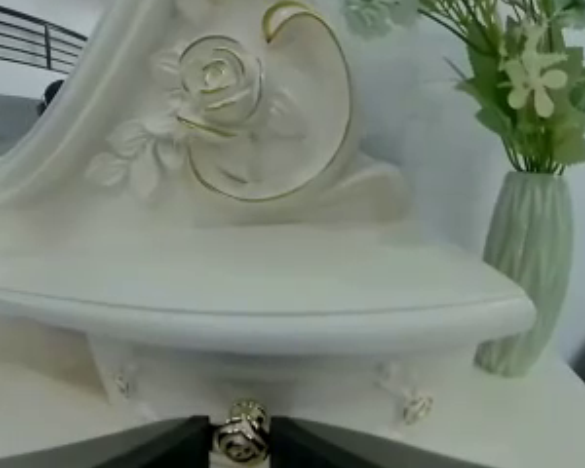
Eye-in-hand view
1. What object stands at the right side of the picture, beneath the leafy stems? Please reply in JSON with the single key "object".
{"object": "vase"}
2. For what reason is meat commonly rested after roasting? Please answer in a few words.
To help retain its juices.
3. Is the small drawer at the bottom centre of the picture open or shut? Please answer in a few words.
It appears shut.
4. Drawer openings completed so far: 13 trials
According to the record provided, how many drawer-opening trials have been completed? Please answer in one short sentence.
A total of 13 trials have been completed.
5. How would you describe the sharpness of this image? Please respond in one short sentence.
The image is somewhat soft and lacks fine detail.
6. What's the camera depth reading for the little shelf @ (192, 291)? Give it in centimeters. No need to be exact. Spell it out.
Nine centimetres
